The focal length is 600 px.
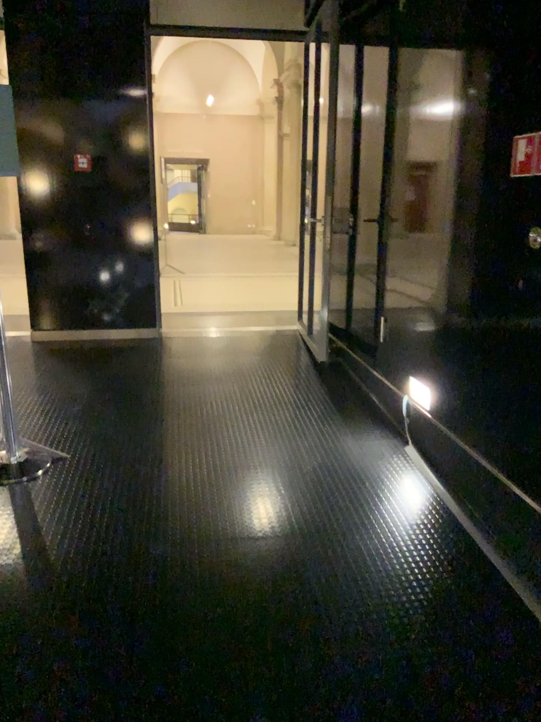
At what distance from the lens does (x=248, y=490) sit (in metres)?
2.88

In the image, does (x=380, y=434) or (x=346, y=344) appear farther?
(x=346, y=344)

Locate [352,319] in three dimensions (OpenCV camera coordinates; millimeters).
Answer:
(596, -247, 4336)

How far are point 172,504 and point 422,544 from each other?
1.11 metres

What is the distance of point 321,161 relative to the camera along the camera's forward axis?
4.15 metres

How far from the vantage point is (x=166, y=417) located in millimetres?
3707

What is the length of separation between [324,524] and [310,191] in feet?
8.11

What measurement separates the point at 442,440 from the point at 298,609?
126 centimetres

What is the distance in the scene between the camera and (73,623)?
202cm

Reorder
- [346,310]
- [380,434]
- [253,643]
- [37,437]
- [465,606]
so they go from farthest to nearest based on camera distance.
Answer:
[346,310] → [380,434] → [37,437] → [465,606] → [253,643]

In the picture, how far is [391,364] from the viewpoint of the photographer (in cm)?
383

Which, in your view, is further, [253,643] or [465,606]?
[465,606]

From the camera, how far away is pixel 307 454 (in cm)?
327

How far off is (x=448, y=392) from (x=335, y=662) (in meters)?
1.71

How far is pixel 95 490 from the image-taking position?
2852 millimetres

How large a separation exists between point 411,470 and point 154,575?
1.44m

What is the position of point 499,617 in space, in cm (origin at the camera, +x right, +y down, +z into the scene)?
(80, 93, 211)

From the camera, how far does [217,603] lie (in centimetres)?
214

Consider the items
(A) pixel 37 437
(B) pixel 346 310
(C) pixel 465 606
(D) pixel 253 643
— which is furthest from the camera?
(B) pixel 346 310

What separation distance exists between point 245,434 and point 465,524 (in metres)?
1.34

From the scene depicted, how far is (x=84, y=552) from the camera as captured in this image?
240cm

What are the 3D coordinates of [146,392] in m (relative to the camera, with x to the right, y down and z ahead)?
(-0.84, 0.27, 4.13)
